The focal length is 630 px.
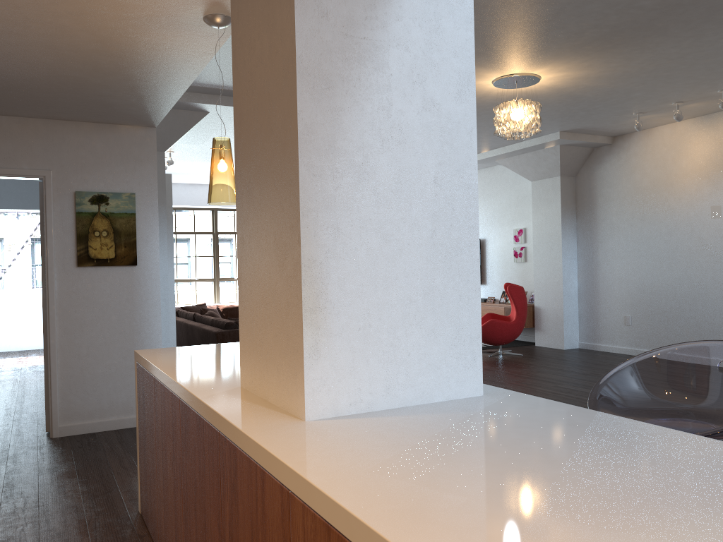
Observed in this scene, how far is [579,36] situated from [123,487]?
4.47m

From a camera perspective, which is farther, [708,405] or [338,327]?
[708,405]

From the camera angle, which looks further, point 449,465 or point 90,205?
point 90,205

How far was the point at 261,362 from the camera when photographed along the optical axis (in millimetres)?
2001

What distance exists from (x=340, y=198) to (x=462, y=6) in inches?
29.3

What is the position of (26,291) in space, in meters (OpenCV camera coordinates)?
(-5.79, 0.36, 10.82)

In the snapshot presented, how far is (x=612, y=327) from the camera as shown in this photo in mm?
8751

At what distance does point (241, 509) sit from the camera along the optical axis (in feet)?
5.35

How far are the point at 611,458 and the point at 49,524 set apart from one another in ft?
9.77

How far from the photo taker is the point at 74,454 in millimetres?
4426

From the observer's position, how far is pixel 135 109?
470 centimetres

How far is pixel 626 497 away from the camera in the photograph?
42.7 inches

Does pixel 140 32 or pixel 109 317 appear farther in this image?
pixel 109 317

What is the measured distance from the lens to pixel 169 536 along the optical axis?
2.57 metres

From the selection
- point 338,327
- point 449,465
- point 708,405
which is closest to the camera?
point 449,465

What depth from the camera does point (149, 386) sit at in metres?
2.93

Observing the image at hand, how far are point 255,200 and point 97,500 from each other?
2422 millimetres

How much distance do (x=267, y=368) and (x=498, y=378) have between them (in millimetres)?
5414

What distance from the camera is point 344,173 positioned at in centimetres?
174

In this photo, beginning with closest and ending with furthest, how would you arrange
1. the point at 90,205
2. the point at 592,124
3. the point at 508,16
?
the point at 508,16, the point at 90,205, the point at 592,124

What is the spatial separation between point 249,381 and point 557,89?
17.0 ft

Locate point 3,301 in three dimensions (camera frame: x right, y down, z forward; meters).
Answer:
(-6.09, 0.52, 10.65)

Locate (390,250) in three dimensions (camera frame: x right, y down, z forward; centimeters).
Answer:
(8, -6, 181)
